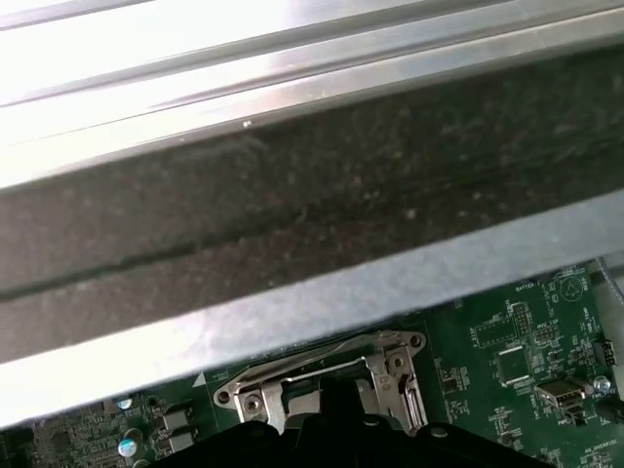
[request] Depth to pixel column 247, row 392, please.
(A) 35.9 cm
(B) 154.1 cm
(C) 74.3 cm
(D) 17.3 cm
[reply] (D)
[request] Depth to pixel column 345, row 20, please.
(A) 75.6 cm
(B) 19.7 cm
(C) 48.2 cm
(D) 30.8 cm
[reply] (B)
[request] Depth to pixel column 567, row 275, please.
(A) 19.3 cm
(B) 13.8 cm
[reply] (A)
[request] Depth to pixel column 121, row 412, please.
(A) 17.5 cm
(B) 91.8 cm
(C) 30.4 cm
(D) 52.8 cm
[reply] (A)
[request] Depth to pixel column 514, row 275, please.
(A) 1.8 cm
(B) 6.8 cm
(C) 3.5 cm
(D) 0.9 cm
[reply] (C)
[request] Depth to pixel column 162, row 440, please.
(A) 17.6 cm
(B) 8.6 cm
(C) 4.2 cm
[reply] (A)
[request] Guess how far pixel column 434, row 405 is from the lens.
(A) 65.4 cm
(B) 122.4 cm
(C) 18.7 cm
(D) 34.9 cm
[reply] (C)
[request] How far is pixel column 514, row 275 to pixel column 345, row 20?
(A) 38.0 cm
(B) 10.4 cm
(C) 19.9 cm
[reply] (C)
